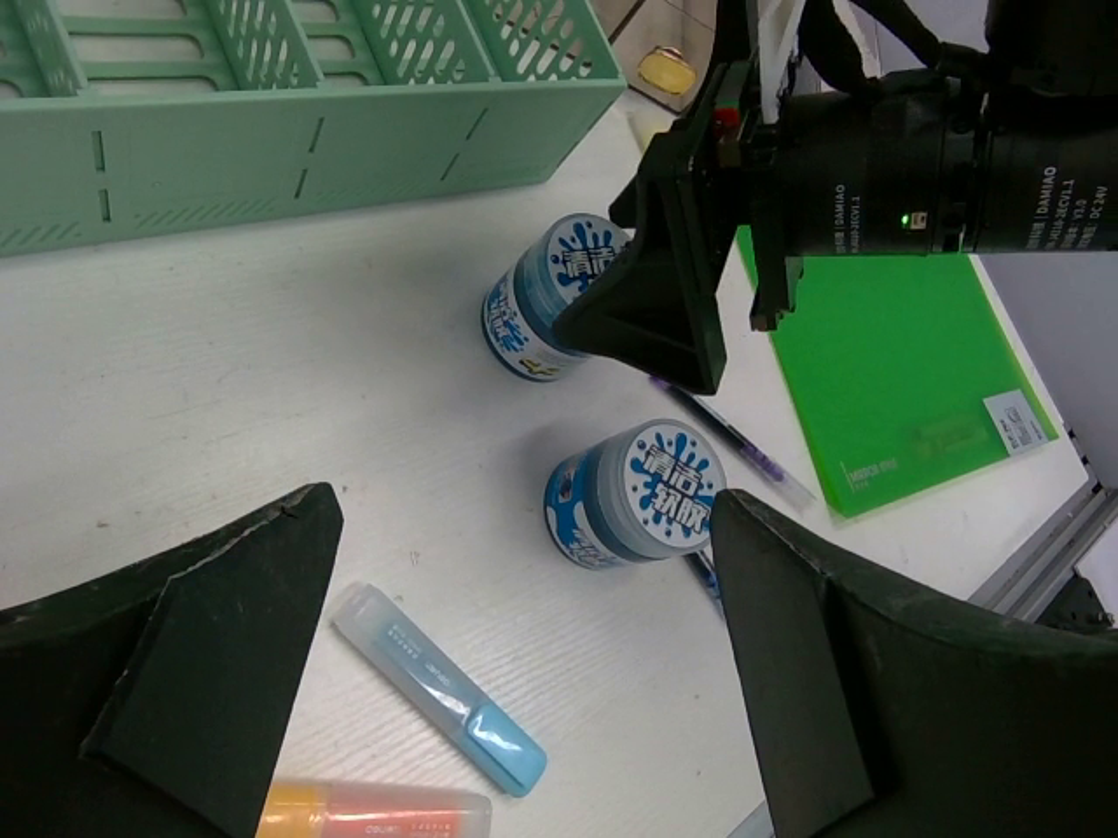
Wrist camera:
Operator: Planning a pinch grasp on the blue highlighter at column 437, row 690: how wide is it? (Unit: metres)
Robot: 0.024 metres
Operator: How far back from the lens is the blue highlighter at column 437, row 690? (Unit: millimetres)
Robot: Around 297 millimetres.
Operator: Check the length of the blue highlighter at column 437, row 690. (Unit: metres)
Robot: 0.120 metres.
